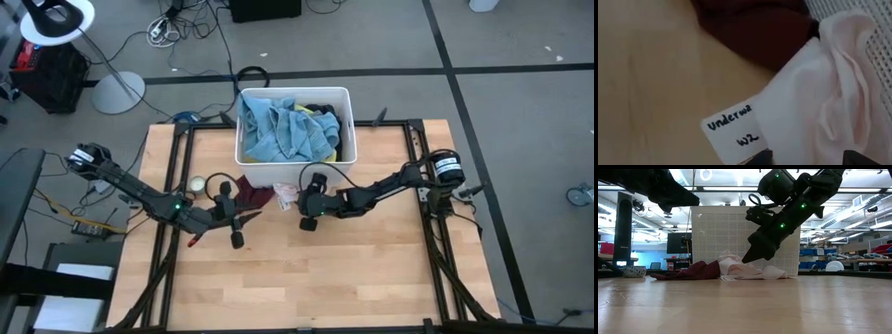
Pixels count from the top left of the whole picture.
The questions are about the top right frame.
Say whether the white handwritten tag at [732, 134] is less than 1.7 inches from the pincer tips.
Nope.

